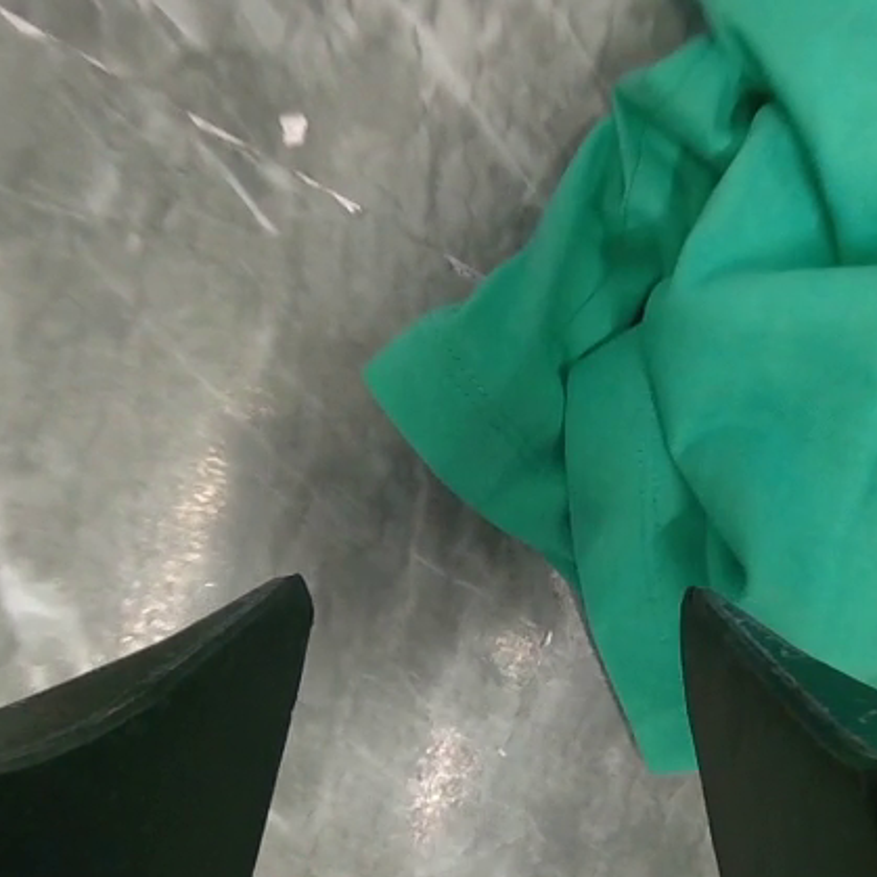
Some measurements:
**How deep is the garment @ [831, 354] relative to the fingertips, in the gripper's pointing direction? (in cm)**
5 cm

**aligned with the garment within 3 cm? (Y/N)**
N

